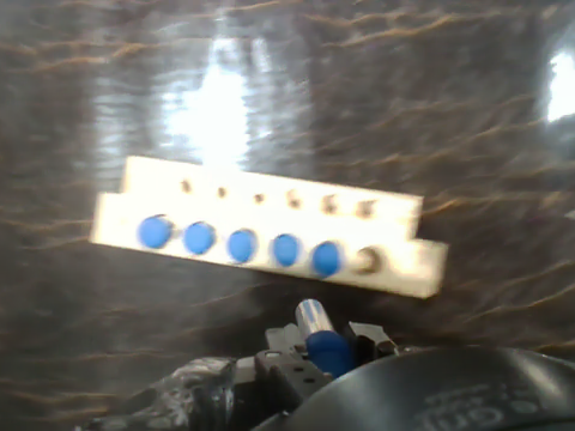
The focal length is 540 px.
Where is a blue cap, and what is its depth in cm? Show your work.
Position in the image: (156, 226)
Opposite edges: (138, 232), (170, 232)
Size in the image = 170 - 138 = 32 px
True size ≈ 2.0 cm
Distance from the camera = focal length * true size / size in the image = 540 * 2.0 / 32 = 33.8 cm
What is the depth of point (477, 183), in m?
0.450
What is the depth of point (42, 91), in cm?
44.7
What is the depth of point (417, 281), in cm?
36.5
